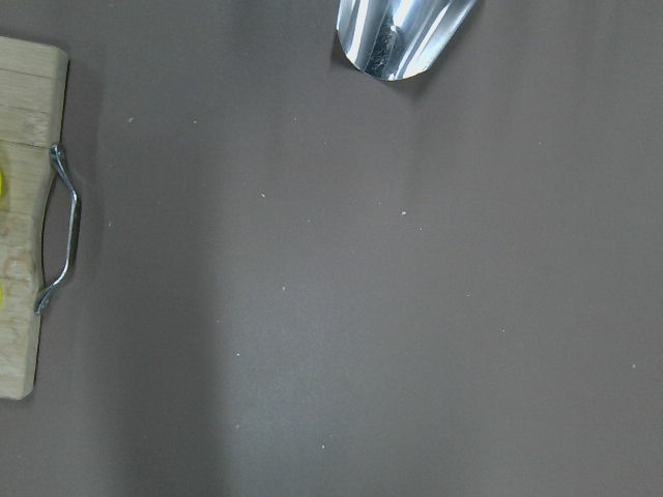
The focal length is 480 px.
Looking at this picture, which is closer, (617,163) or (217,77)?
(217,77)

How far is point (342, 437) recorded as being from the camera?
36.9 centimetres

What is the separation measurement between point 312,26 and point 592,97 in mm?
211

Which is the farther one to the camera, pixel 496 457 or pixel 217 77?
pixel 496 457

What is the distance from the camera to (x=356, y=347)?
0.362 m

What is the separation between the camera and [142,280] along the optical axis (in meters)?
0.343

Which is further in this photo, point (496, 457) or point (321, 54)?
point (496, 457)

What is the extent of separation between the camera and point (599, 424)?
0.386 m

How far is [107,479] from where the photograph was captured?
0.358 m

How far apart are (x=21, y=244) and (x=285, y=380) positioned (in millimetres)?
203

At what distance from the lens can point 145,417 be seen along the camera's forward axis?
35.5cm

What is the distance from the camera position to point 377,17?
0.315 metres

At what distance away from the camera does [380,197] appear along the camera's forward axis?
0.350 meters

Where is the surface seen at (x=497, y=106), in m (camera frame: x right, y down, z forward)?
(0.120, -0.102, 0.348)

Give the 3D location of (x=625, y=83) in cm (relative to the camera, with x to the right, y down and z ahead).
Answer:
(21.6, -12.1, 35.3)

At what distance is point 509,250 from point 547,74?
131mm

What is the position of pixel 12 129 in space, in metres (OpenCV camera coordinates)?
(-0.206, -0.075, 0.307)

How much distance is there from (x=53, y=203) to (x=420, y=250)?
0.261 metres

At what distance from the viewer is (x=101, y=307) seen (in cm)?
34.2

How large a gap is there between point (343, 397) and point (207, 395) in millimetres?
102

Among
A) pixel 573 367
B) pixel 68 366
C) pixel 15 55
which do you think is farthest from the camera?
pixel 573 367

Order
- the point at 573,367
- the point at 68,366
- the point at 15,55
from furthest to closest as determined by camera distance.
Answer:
the point at 573,367 > the point at 68,366 > the point at 15,55
